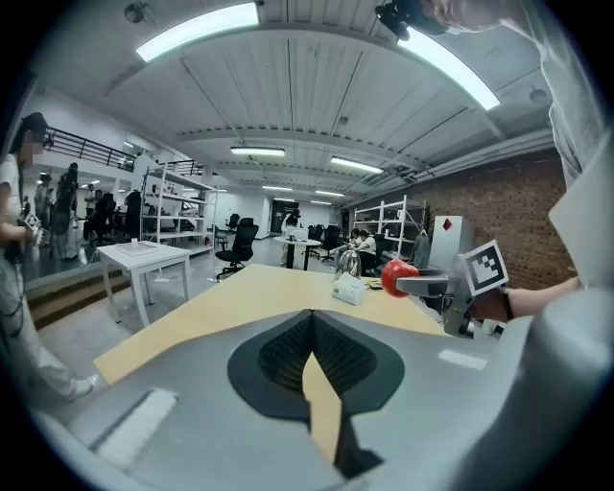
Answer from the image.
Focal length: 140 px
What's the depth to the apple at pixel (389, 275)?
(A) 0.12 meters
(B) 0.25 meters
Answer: B
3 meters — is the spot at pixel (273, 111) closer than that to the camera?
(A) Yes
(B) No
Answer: A
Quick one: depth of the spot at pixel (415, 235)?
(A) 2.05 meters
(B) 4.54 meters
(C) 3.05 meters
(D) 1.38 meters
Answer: C
